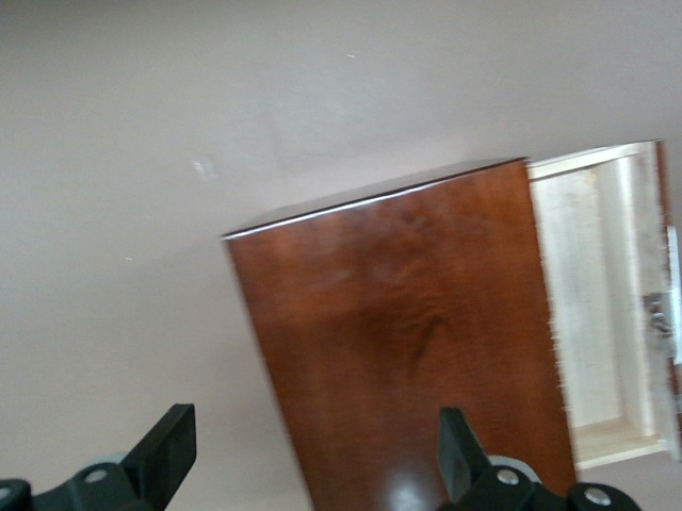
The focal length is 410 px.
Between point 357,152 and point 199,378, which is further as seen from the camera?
point 199,378

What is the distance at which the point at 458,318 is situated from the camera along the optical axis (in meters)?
0.356

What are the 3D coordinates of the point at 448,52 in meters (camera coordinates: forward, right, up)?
(0.508, 0.128, 0.257)

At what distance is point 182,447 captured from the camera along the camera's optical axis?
0.139 m

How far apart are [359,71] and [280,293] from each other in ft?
1.039

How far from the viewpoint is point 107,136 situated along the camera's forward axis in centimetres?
52.5

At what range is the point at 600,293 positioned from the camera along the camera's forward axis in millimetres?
451

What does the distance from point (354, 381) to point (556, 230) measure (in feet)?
0.881

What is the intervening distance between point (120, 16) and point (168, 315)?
38.3 centimetres

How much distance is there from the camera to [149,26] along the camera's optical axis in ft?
1.636

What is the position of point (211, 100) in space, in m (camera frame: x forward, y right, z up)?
(0.517, -0.167, 0.201)

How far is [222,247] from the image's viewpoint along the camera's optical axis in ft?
1.824

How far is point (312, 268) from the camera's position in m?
0.347

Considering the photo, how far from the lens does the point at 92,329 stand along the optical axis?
1.898 feet

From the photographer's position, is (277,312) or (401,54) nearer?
(277,312)

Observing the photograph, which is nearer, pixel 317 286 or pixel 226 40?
pixel 317 286

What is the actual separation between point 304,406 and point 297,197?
275 millimetres

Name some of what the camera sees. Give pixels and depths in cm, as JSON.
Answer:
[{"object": "box", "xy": [404, 341], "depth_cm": 36.0}]
